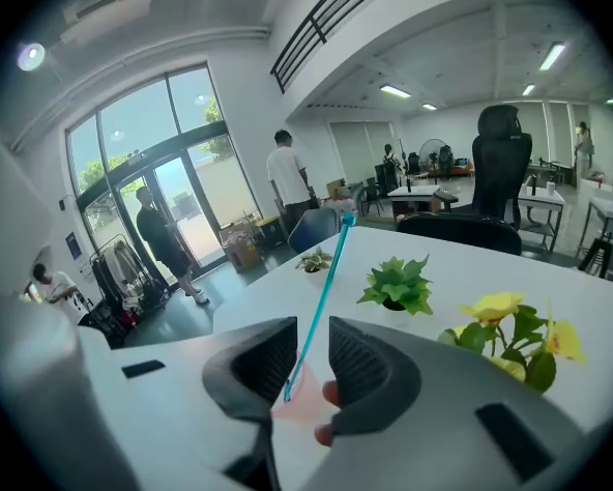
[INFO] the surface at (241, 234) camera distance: 2.46 meters
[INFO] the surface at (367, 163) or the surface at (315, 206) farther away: The surface at (367, 163)
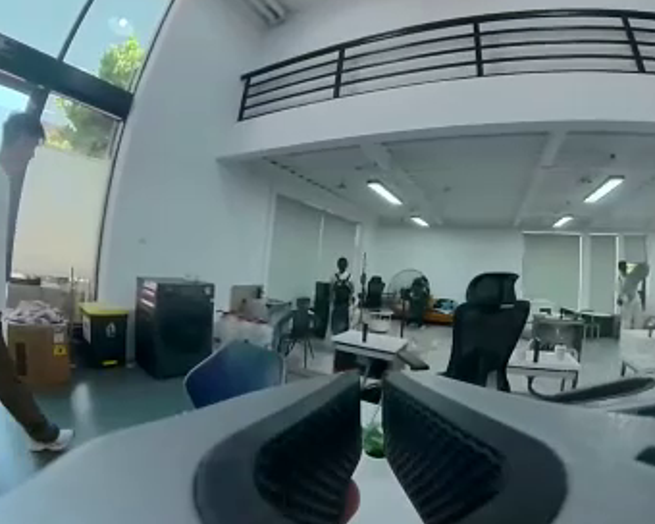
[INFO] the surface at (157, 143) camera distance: 2.84 meters
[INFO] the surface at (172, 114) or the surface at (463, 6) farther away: The surface at (172, 114)
